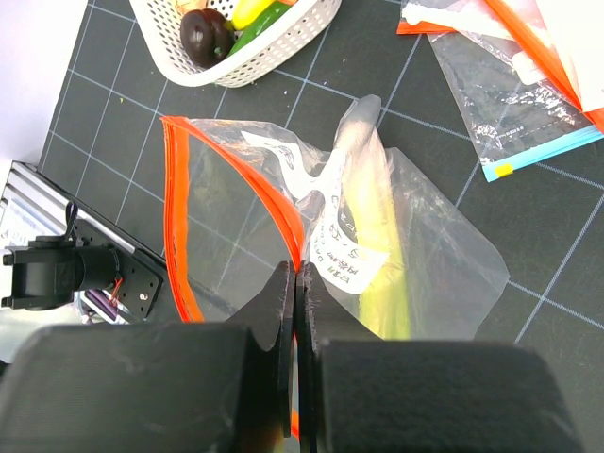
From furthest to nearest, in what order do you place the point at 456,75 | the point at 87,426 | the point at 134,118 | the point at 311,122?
the point at 134,118 > the point at 311,122 > the point at 456,75 > the point at 87,426

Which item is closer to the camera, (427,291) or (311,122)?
(427,291)

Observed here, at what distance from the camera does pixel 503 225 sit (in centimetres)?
34.6

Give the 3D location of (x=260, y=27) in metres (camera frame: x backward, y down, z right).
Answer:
(-0.419, -0.226, -0.049)

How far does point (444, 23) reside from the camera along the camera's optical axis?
0.362 m

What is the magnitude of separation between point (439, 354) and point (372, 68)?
413 millimetres

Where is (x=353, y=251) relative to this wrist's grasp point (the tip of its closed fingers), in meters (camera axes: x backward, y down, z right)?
(-0.213, 0.007, 0.052)

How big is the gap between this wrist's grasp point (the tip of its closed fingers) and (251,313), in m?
0.061

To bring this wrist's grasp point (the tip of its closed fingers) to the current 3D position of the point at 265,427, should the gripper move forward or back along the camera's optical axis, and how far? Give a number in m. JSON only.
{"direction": "back", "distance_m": 0.089}

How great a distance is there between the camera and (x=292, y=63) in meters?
0.439

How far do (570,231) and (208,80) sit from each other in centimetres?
37.4

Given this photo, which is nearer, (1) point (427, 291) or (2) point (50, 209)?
(1) point (427, 291)

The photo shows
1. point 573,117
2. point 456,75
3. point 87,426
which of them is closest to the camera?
point 87,426

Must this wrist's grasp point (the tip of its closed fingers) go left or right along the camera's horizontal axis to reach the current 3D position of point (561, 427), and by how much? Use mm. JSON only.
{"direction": "right", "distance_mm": 24}

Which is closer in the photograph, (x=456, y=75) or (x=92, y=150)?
(x=456, y=75)

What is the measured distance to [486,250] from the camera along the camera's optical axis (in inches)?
13.84

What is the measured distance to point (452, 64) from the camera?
36.4cm

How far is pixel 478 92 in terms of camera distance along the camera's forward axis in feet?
1.161

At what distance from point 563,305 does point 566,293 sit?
0.034 ft

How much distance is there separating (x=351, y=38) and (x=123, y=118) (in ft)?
1.181

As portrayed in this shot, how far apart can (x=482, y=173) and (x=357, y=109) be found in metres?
0.145

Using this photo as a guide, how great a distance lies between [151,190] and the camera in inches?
20.85

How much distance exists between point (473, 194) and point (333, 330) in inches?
12.73

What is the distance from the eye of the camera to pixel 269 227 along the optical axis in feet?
1.465

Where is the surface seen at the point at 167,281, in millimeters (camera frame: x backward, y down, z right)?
(-510, 77, -188)

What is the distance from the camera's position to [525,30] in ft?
1.073

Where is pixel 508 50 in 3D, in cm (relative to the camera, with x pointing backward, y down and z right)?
(-34.1, -16.3, 19.1)
